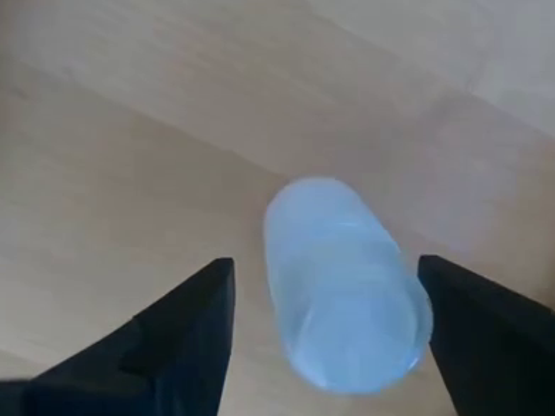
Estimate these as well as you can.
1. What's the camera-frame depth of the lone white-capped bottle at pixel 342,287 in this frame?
9.2 centimetres.
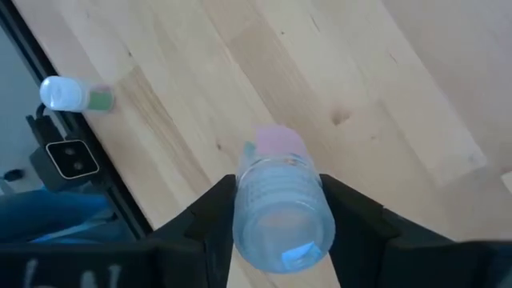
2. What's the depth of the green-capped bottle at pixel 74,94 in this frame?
25.0 centimetres.
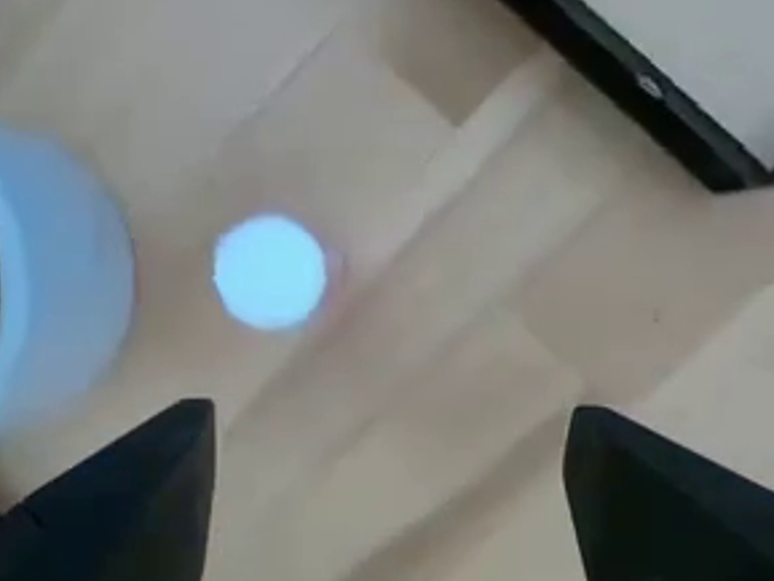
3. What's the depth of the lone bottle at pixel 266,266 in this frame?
20.6 centimetres.
